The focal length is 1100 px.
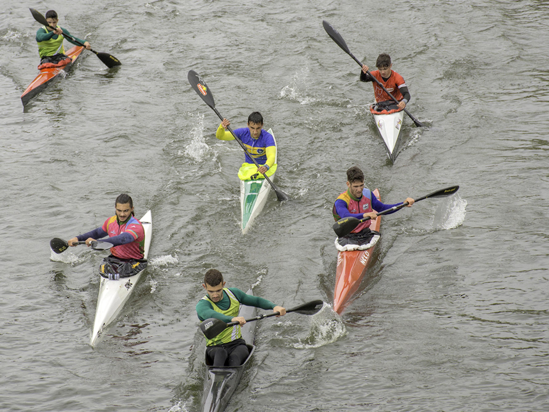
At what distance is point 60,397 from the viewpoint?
483 inches

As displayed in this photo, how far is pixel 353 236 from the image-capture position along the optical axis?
49.3 feet

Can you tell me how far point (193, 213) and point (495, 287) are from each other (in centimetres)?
652

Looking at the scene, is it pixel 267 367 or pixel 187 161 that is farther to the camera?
pixel 187 161

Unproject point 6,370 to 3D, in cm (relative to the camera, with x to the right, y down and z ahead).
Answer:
(-318, 195, 1305)

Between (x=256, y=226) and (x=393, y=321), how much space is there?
16.1 ft

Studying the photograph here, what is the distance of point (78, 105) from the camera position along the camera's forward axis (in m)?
26.3

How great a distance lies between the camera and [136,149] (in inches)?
903

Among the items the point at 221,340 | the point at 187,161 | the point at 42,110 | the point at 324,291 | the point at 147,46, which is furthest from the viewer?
the point at 147,46

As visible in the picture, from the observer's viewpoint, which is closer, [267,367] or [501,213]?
[267,367]

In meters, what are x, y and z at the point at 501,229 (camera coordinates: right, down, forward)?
(3.31, 0.34, 16.07)

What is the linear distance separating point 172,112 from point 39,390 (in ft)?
45.4

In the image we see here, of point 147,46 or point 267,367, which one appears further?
point 147,46

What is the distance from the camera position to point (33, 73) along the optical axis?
29688 mm

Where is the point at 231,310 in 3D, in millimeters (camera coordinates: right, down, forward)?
(-479, 1158, 12155)

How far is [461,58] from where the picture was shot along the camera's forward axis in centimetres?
2709

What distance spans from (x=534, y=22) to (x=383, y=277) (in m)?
16.6

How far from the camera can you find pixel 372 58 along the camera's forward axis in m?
28.4

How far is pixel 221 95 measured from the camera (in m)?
26.5

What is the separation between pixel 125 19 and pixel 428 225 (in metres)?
20.2

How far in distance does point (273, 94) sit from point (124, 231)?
12.4 m

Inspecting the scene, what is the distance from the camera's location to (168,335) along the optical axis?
1387 centimetres

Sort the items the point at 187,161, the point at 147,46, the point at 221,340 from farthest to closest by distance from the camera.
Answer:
the point at 147,46 → the point at 187,161 → the point at 221,340
